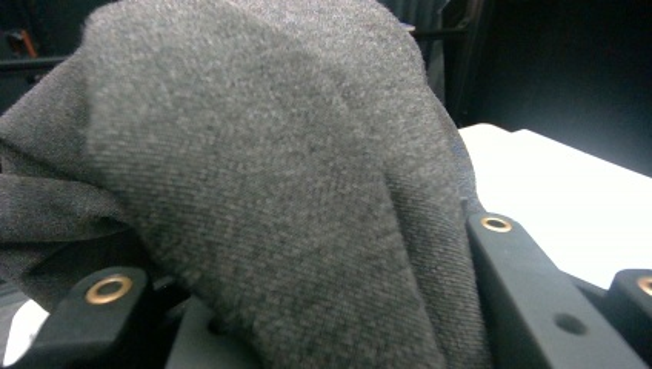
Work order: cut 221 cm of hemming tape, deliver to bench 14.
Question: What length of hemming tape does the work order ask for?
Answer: The work order asks for 221 cm of hemming tape.

Question: How far into the scene is the cloth at (269,154), counting from the camera?
Answer: around 2.2 in

Question: Which is the more distant of the surface at (174,197) and the surface at (546,145)?
Answer: the surface at (546,145)

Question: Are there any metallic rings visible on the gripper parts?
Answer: Yes, brass-coloured ones.

Question: Find the real distance, not the image one, between the surface at (285,94) and the cloth at (269,154).
Answer: around 0.5 in

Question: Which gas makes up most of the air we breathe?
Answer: Nitrogen.

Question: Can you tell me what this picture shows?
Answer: A close-up of bunched grey fabric between dark gripper parts, with a white surface and a dark background behind it.

